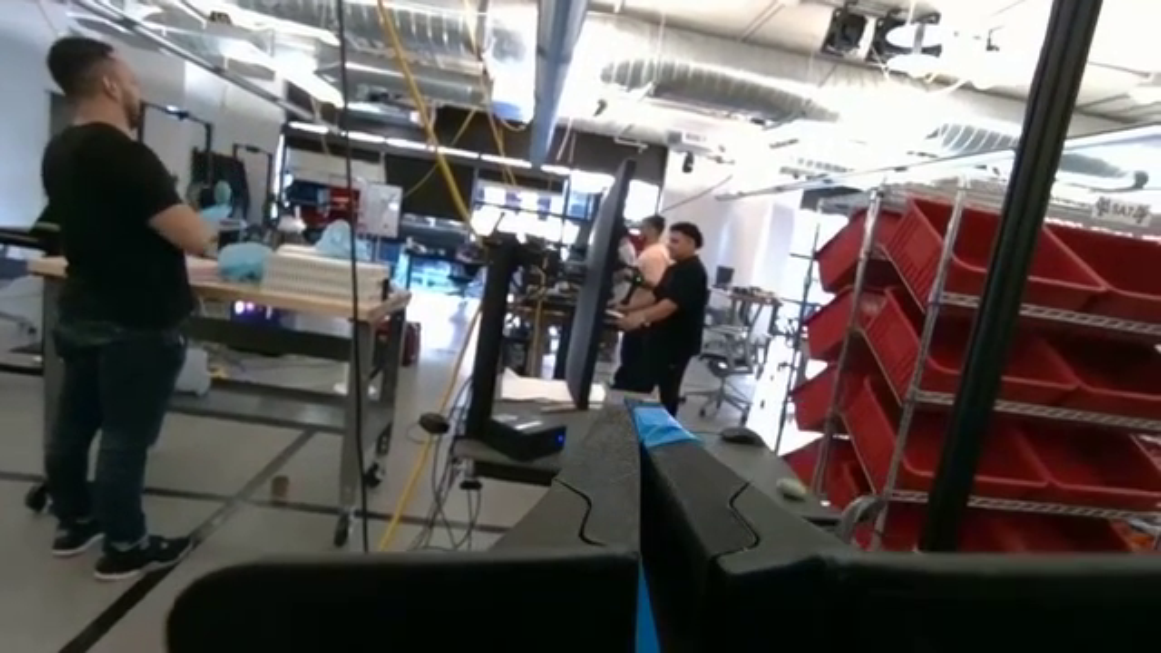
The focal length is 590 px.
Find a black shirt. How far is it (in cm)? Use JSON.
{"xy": [109, 309], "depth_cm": 186.1}
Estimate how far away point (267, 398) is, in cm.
294.3
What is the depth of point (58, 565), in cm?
208.5
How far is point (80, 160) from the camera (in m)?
1.724
